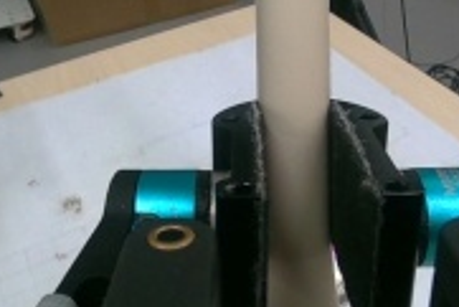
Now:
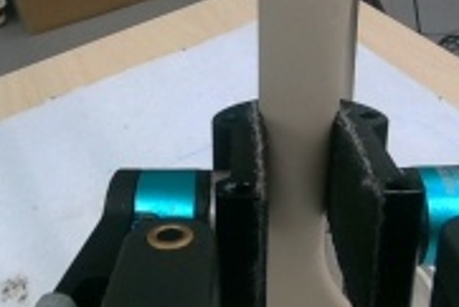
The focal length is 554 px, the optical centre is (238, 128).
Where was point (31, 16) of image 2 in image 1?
[57, 29]
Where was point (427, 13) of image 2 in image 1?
[418, 45]
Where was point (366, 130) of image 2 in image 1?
on the gripper
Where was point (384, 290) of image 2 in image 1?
on the gripper
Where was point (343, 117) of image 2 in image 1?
on the gripper
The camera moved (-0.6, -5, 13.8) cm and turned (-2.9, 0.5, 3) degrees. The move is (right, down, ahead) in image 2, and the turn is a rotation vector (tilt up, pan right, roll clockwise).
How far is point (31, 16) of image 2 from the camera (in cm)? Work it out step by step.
Same point in image 1: (57, 29)
Lens distortion: small
Corrected for the turn = (57, 29) rotated by (2.9, -0.5, -3) degrees = (44, 9)
Shift in x = 44 - 31 = 13 px
Pixels from centre = 44 - 238 = -194 px
Depth = (focal length * move right - pixels from centre * move ahead) / shift = (554 * (-0.6) - (-194) * 13.8) / 13 = (-332.4 - (-2677.2)) / 13 = 2344.8 / 13 = 180.4 cm
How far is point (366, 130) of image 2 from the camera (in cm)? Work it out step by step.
Same point in image 1: it moves with the camera, so can't triangulate
Estimated depth ≈ 9.1 cm
